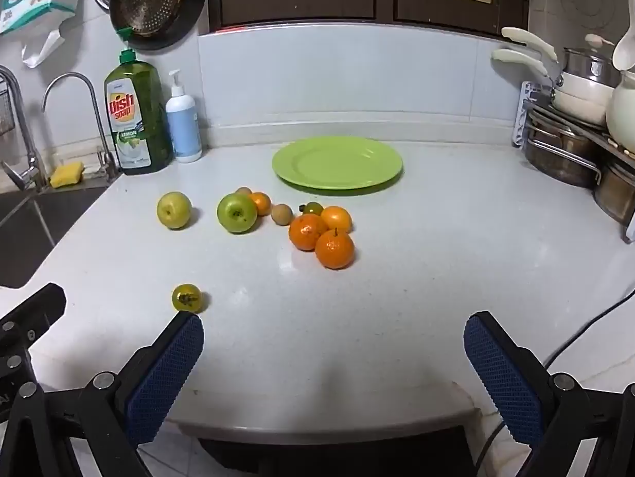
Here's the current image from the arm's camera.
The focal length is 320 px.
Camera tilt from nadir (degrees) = 53
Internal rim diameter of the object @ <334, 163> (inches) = 7.7
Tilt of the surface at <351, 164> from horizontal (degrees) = 2
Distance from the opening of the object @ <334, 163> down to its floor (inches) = 0.6
